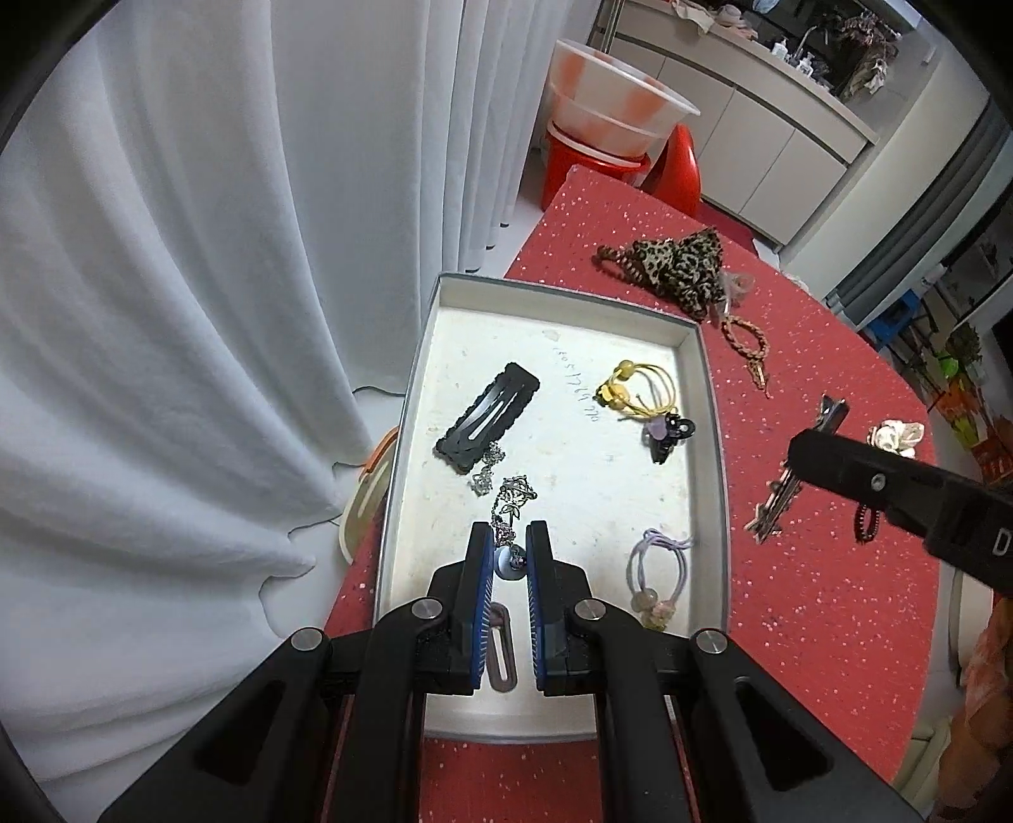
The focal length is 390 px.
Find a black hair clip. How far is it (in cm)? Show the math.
Location: (488, 418)
Edges: (448, 462), (529, 372)
Apparent size = √((529 − 448)² + (462 − 372)²) = 121 px
Physical size ≈ 8.2 cm
Depth = focal length × physical size / apparent size = 390 × 8.2 / 121 = 26.4 cm
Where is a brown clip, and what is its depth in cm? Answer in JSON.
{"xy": [501, 653], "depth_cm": 20.4}
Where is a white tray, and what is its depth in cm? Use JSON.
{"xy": [710, 406], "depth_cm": 26.0}
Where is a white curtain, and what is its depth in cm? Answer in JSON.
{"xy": [190, 317], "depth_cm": 21.4}
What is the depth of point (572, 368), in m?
0.283
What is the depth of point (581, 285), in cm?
32.5
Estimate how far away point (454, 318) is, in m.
0.286
